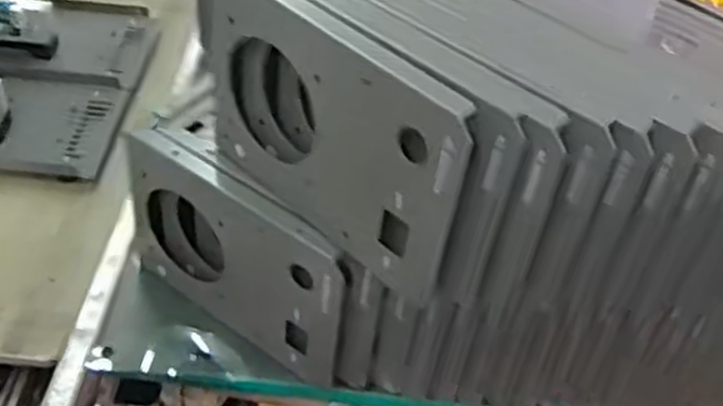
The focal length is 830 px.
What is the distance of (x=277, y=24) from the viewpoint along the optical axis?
501 millimetres

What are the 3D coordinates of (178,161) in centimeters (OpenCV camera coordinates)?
(-13.4, -3.0, 60.3)

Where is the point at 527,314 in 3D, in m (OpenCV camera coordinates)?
(0.113, 0.076, 0.571)

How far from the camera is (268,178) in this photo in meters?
0.572

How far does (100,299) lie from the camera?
0.694 metres

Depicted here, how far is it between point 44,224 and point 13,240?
31 millimetres

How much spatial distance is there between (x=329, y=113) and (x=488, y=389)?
0.870ft

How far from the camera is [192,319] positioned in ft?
2.267

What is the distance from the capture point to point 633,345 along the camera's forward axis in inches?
23.47

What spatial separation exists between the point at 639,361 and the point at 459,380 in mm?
131

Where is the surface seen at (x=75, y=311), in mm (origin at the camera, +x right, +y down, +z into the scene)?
(-238, 91, 684)

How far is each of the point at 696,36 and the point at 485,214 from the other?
41.4 cm

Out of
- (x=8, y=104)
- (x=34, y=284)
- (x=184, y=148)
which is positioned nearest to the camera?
(x=184, y=148)

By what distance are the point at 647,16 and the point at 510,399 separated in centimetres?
36.1

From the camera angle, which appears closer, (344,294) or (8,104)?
(344,294)

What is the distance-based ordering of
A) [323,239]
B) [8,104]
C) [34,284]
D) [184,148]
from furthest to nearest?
[8,104] → [34,284] → [184,148] → [323,239]

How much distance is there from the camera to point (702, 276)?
1.643 feet

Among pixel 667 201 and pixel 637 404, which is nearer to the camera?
pixel 667 201

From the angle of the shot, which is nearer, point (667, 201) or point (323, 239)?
point (667, 201)

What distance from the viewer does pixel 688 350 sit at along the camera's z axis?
59.7 centimetres

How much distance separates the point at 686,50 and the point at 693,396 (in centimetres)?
32.1

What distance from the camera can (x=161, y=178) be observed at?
628mm

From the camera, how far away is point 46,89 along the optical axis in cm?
84.7
